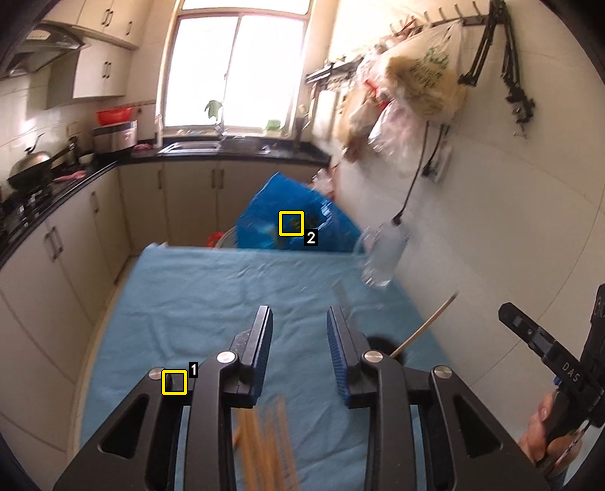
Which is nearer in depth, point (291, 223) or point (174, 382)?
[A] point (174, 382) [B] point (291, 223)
[A]
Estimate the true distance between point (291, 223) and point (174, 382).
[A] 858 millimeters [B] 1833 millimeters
[A]
